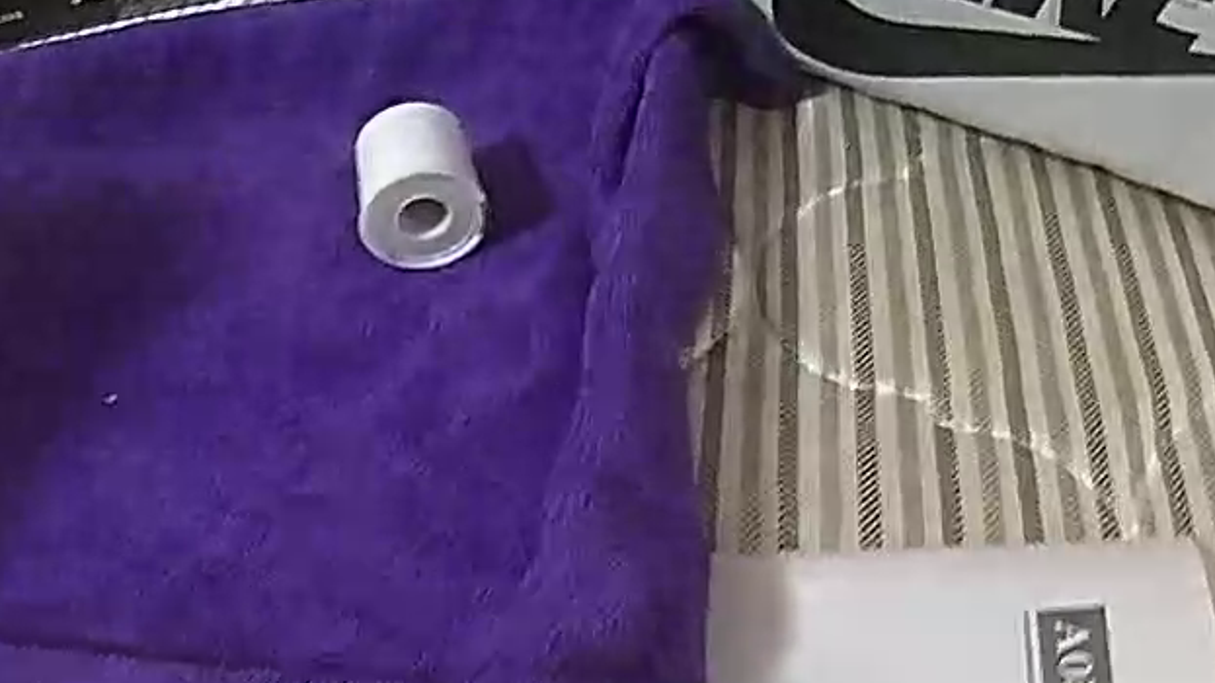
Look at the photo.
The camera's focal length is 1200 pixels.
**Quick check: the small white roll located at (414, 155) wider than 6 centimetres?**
No

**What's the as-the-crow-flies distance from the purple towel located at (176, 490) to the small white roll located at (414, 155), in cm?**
9.4 centimetres

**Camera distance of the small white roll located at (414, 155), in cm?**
26.5 centimetres

